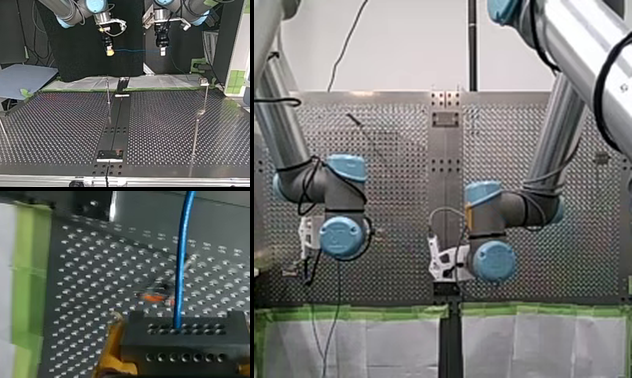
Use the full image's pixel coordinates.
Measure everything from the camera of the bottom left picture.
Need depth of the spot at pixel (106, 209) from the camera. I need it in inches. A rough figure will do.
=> The camera is 19 inches from the spot at pixel (106, 209).
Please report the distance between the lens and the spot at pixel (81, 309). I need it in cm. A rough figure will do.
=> Looks like 54 centimetres.
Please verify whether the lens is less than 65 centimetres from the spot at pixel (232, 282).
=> yes
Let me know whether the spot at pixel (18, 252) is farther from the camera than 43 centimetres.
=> yes
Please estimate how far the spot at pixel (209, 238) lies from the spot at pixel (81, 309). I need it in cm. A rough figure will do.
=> Close to 21 centimetres.
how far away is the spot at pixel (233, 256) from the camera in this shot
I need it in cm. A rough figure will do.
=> About 45 centimetres.
